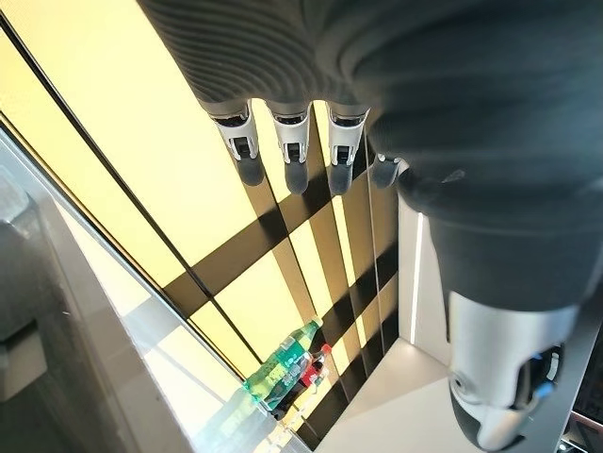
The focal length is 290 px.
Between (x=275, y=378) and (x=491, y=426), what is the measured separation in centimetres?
82.9

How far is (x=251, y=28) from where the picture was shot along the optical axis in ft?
0.217

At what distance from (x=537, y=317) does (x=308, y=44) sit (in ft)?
0.320

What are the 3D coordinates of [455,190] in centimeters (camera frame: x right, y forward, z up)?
(3.4, 6.9, 1.3)

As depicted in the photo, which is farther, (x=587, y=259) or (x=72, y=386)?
(x=72, y=386)

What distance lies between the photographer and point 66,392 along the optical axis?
146 millimetres

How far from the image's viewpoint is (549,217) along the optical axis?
0.208 feet

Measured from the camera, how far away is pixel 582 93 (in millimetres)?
48

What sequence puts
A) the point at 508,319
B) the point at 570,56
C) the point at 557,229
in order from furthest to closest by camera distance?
the point at 508,319 > the point at 557,229 > the point at 570,56

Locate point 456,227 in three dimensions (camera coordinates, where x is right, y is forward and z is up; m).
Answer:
(0.038, 0.075, 0.004)

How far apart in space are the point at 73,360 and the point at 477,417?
0.717 ft

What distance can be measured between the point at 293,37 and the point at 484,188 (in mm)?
53

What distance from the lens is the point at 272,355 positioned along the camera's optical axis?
931mm

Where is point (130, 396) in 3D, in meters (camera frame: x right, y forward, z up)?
(-0.082, 0.138, -0.071)

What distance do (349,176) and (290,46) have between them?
11.6cm

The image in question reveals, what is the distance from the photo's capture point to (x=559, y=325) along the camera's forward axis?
3.49 inches

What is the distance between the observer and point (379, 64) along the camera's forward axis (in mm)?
57

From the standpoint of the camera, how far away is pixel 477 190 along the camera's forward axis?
0.066m

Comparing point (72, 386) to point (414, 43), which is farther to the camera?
point (72, 386)

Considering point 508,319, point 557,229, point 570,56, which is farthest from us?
point 508,319

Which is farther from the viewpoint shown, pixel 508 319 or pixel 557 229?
pixel 508 319

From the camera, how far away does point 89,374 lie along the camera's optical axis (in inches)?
5.96

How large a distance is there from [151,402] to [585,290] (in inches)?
6.51
